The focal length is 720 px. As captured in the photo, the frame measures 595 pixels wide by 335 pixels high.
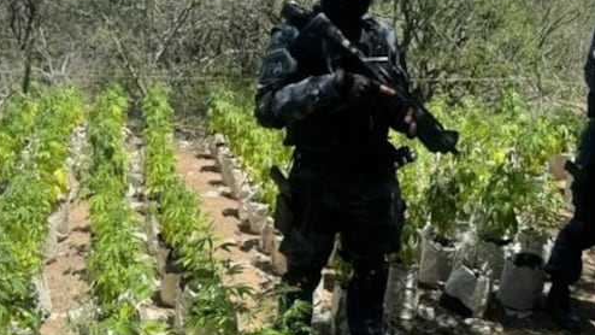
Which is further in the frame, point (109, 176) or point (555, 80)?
point (555, 80)

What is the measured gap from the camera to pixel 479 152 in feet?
16.6

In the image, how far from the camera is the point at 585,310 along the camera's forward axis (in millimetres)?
3807

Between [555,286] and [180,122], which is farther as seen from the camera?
[180,122]

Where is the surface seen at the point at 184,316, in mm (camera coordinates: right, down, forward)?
(-499, 660, 3224)

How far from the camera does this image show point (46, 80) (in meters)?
10.8

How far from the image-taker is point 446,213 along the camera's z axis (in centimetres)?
379

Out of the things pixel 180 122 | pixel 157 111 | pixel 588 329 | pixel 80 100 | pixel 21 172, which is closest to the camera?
pixel 588 329

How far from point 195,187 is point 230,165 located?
39 centimetres

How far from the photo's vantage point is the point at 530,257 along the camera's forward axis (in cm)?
375

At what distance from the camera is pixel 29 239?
3637mm

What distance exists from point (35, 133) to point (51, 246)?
5.70ft

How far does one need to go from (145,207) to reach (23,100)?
2755mm

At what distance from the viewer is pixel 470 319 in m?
3.63

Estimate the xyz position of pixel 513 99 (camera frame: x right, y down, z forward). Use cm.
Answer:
(208, -66, 683)

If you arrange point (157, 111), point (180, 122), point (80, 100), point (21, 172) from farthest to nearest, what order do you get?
1. point (180, 122)
2. point (80, 100)
3. point (157, 111)
4. point (21, 172)

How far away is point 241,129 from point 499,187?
291 centimetres

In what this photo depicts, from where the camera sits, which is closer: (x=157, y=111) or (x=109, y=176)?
(x=109, y=176)

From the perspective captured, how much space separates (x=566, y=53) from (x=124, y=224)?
11.1m

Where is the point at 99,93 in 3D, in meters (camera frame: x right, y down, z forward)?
(-2.86, -1.07, 10.42)

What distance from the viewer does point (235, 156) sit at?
6.89m

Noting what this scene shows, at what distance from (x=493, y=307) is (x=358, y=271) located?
49.9 inches

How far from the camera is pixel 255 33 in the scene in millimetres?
11010
